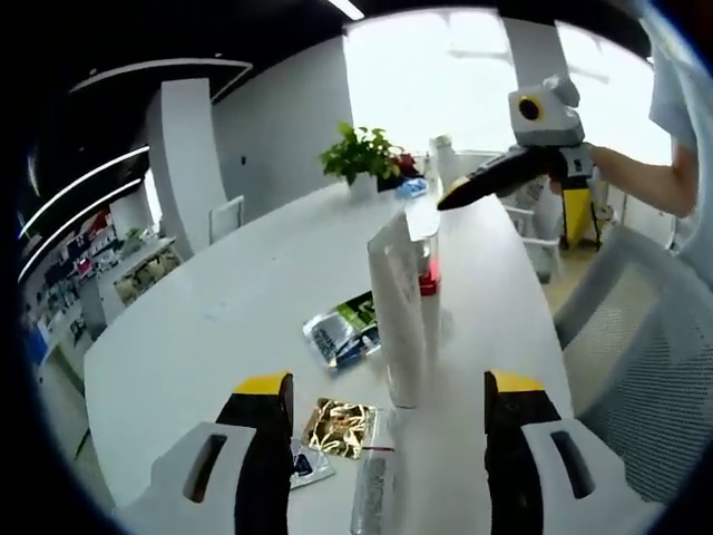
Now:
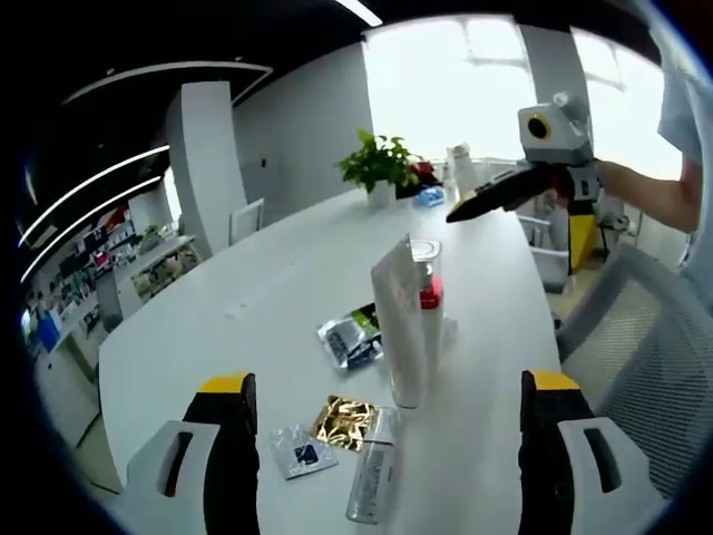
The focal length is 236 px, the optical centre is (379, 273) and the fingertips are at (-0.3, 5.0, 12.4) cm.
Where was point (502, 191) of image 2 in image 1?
[495, 176]
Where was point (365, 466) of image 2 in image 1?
[366, 476]
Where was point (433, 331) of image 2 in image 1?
[432, 321]
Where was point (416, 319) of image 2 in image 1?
[415, 307]
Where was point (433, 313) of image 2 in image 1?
[432, 301]
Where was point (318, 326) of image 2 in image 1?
[303, 322]
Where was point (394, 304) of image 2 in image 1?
[394, 290]
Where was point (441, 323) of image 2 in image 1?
[439, 313]
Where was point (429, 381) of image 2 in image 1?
[429, 377]
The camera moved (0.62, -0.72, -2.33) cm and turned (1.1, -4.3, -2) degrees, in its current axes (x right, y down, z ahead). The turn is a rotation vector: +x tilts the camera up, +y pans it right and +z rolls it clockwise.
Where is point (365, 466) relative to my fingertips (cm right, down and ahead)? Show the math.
Same point in image 1: (366, 476)
Lens distortion: too large to triangulate
Depth ≈ 14.9 cm
Right of the camera ≈ -1.1 cm
Down from the camera ≈ 16.2 cm
Offset = (right, down, depth) − fingertips = (-1.1, 16.2, 14.9) − (-0.3, 5.0, 12.4) = (-0.8, 11.2, 2.5) cm
Between the fingers? no
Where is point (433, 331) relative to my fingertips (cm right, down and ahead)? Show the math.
Same point in image 1: (432, 321)
Lens distortion: small
With the camera's turn undone = (432, 321) rotated by (-1.1, 4.3, 2) degrees = (449, 329)
Parallax in x = 449 − 433 = 16 px
Pixels from centre = 449 − 379 = 70 px
Depth = (focal length × move right − pixels from centre × move ahead) ÷ parallax = (236 × 0.62 − 70 × (-2.33)) ÷ 16 = (146.32 − (-163.1)) ÷ 16 = 309.42 ÷ 16 = 19.3 cm
Right of the camera ≈ 4.7 cm
Down from the camera ≈ 4.9 cm
Offset = (right, down, depth) − fingertips = (4.7, 4.9, 19.3) − (-0.3, 5.0, 12.4) = (5.0, -0.1, 6.9) cm
Between the fingers? no
